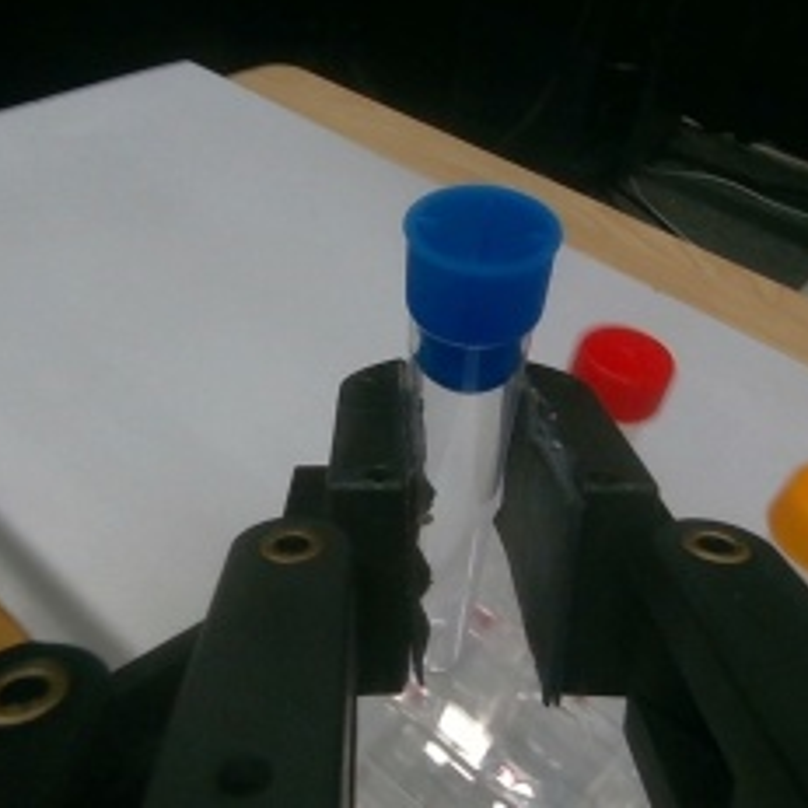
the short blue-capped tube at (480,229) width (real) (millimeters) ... 12
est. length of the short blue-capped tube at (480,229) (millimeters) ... 19
